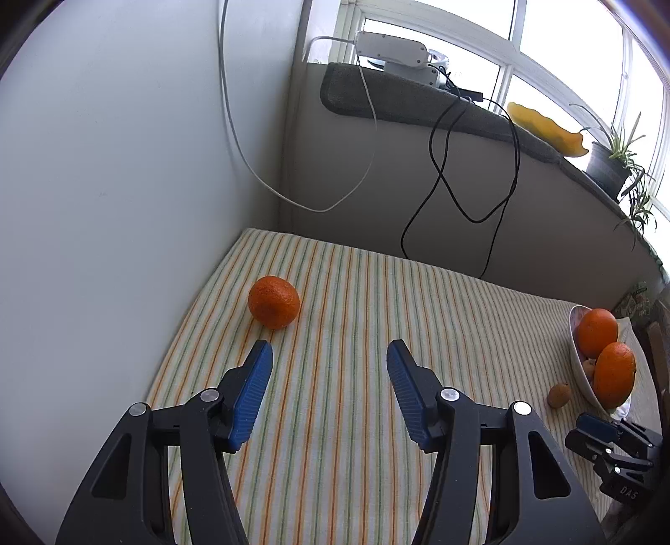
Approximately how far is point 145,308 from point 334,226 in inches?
14.28

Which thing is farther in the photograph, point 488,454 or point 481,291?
point 481,291

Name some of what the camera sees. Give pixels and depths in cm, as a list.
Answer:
- grey sill (419, 101): 29.0 cm
- small mandarin (273, 307): 16.8 cm

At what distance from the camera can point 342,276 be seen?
0.772ft

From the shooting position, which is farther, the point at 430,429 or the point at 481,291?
the point at 481,291

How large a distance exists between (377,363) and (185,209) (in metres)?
0.18

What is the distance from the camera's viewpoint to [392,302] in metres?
0.22

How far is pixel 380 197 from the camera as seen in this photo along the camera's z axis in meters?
0.40

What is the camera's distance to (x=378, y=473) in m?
0.12

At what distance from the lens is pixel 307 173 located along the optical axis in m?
0.39

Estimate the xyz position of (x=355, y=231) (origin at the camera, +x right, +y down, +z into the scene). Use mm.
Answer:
(45, -85, 454)

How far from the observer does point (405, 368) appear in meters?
0.09

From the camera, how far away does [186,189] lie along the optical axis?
152 mm

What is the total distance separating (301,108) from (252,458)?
41.0 cm

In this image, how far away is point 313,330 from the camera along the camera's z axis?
0.19 meters

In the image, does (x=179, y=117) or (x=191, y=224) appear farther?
(x=191, y=224)

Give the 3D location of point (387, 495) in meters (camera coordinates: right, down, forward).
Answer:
(0.034, 0.128, 0.110)

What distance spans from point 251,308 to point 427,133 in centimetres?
34.2
